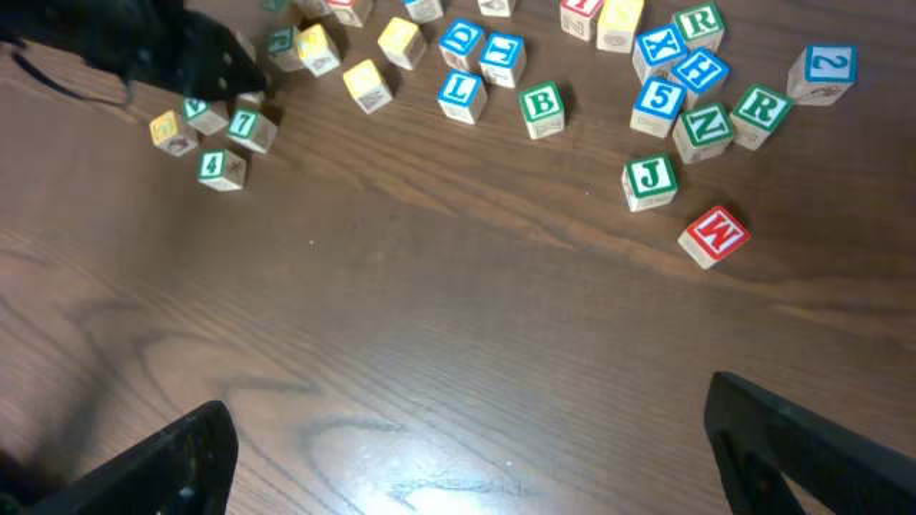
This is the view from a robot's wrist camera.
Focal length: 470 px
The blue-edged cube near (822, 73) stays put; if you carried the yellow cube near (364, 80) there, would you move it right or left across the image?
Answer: right
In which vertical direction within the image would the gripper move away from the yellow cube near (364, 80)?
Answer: down
